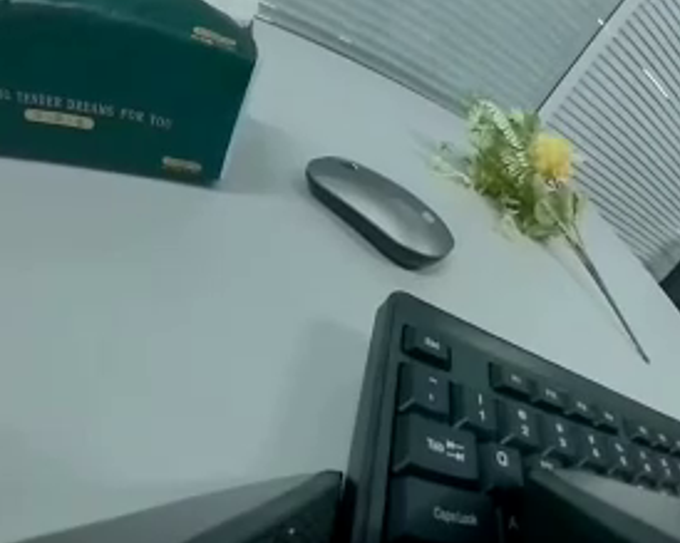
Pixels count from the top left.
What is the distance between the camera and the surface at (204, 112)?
172 mm
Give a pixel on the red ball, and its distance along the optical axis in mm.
not in view
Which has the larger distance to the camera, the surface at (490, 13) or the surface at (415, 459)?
the surface at (490, 13)
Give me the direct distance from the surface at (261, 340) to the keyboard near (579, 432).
123 mm
